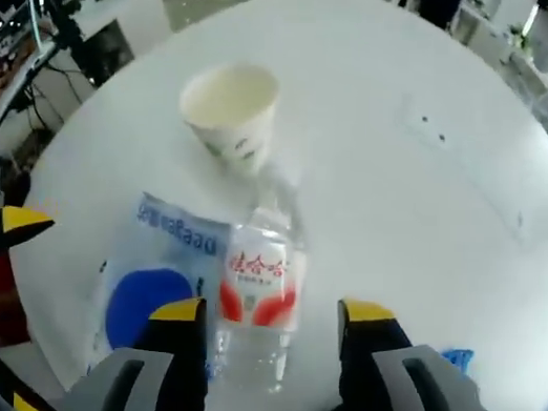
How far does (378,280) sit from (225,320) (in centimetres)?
12.7

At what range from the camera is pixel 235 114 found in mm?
135

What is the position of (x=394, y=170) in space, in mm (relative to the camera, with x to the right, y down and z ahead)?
(122, -35, 201)

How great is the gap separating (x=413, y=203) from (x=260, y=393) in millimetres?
222

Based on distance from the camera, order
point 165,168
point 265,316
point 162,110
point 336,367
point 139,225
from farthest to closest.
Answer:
1. point 162,110
2. point 165,168
3. point 139,225
4. point 336,367
5. point 265,316

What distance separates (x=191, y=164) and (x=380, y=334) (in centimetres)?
20.5

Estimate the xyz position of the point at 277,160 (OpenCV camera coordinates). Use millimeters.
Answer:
(4, -42, 206)

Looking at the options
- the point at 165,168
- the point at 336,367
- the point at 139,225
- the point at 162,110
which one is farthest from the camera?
the point at 162,110

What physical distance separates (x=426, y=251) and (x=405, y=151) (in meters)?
0.11

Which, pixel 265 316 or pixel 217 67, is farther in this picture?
pixel 217 67

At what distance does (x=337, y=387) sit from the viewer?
135 mm

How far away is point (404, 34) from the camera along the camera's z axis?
32.5 cm

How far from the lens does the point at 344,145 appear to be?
0.21m

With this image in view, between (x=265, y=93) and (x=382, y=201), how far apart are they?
140 millimetres

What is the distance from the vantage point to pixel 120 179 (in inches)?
8.00

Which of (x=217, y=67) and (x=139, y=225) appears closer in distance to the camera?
(x=217, y=67)

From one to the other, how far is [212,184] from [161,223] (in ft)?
0.19

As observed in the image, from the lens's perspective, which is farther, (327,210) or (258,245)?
(327,210)

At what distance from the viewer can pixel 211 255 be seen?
163mm

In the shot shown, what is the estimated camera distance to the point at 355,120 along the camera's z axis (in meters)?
0.22

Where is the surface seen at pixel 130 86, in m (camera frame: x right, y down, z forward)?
(-0.227, -0.188, 0.262)

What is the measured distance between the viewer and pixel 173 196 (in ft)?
0.64

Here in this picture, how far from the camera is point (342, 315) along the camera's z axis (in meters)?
0.09
